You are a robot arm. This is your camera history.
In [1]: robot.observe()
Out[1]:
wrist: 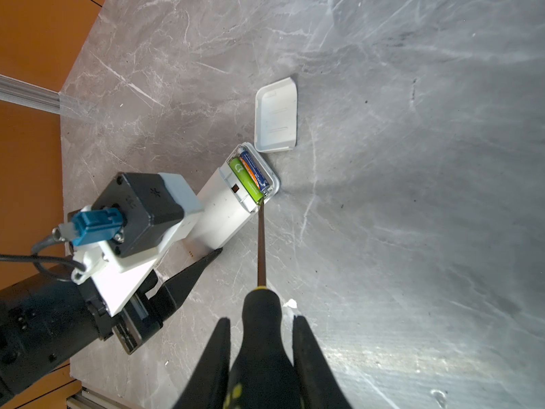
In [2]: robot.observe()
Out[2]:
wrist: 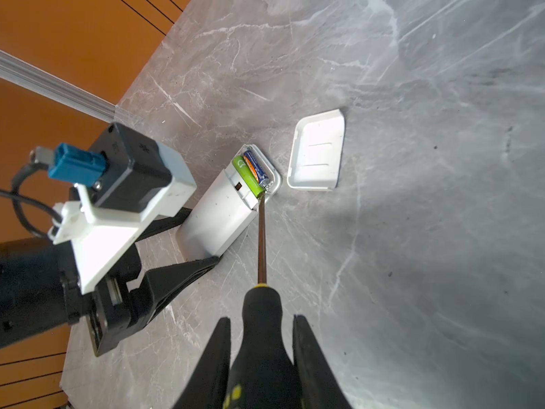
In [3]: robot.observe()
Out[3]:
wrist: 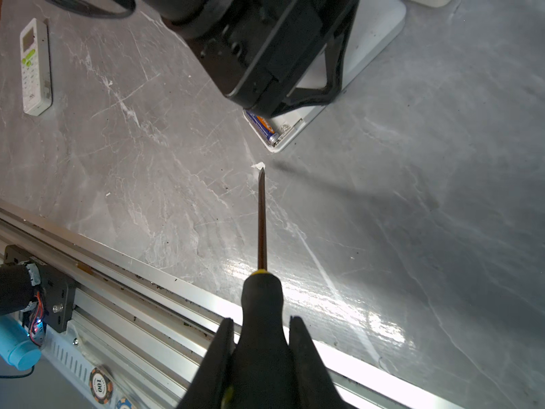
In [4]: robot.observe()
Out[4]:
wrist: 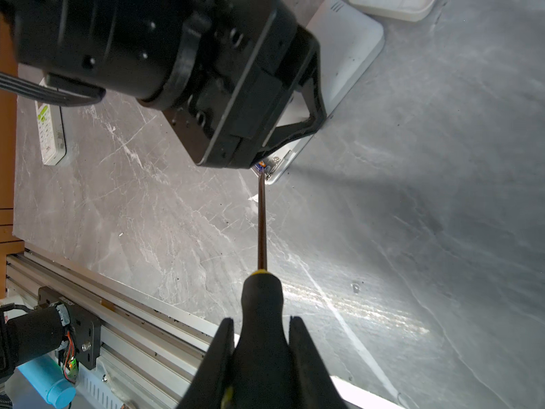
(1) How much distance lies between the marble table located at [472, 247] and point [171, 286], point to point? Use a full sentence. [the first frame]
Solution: The direct distance between the marble table located at [472, 247] and point [171, 286] works out to 20 cm.
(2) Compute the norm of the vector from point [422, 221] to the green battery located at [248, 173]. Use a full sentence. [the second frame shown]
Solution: The 3D distance between point [422, 221] and the green battery located at [248, 173] comes to 13 cm.
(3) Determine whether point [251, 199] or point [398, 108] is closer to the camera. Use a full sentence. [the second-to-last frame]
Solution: Comparing point [251, 199] and point [398, 108], the smaller distance from the camera belongs to point [398, 108].
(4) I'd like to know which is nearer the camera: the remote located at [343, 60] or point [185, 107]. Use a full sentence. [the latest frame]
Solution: Comparing the remote located at [343, 60] and point [185, 107], the smaller distance from the camera belongs to point [185, 107].
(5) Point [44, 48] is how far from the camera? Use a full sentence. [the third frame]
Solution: Measured from the camera, point [44, 48] is 35 cm away.
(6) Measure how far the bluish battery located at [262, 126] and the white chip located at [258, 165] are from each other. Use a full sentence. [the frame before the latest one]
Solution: Taking depth into account, the bluish battery located at [262, 126] and the white chip located at [258, 165] are 3 cm apart.
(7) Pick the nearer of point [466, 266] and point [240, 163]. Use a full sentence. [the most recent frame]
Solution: Between point [466, 266] and point [240, 163], the lens is nearest to point [240, 163].
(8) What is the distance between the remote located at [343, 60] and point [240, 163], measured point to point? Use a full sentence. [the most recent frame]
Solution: The Euclidean distance from the remote located at [343, 60] to point [240, 163] measures 11 cm.
